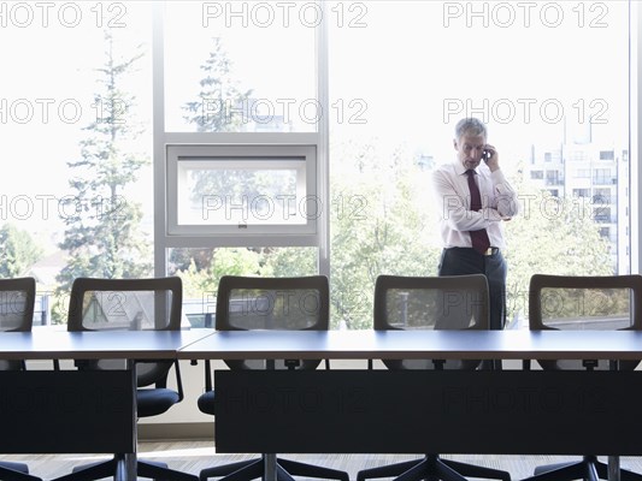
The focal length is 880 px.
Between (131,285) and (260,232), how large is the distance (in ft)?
4.71

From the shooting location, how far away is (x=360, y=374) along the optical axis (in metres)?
3.26

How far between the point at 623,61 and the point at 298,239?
7.85 ft

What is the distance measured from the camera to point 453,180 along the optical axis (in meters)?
5.00

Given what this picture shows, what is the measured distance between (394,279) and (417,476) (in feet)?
3.00

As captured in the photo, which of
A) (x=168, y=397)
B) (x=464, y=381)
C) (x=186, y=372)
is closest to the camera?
(x=464, y=381)

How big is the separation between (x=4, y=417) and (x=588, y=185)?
3862 mm

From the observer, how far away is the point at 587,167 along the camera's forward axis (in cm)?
566

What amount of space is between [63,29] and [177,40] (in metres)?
0.77

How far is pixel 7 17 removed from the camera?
225 inches

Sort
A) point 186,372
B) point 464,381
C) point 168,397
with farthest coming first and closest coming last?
point 186,372 > point 168,397 > point 464,381

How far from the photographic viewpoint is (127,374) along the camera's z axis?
10.9ft

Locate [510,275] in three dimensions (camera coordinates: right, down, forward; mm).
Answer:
(1215, 228, 5665)

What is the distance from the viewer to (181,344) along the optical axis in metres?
3.39

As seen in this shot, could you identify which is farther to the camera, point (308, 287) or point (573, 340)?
point (308, 287)

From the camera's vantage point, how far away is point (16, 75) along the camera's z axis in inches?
224

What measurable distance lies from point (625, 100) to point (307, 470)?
3.25 metres

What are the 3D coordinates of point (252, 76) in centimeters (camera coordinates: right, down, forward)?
(-44, -105, 563)

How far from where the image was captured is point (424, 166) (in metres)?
5.66

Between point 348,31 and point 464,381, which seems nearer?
point 464,381

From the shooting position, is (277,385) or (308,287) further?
(308,287)

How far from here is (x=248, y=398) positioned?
328 cm

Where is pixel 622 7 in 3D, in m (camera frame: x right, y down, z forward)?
(1.93, -1.50, 5.66)
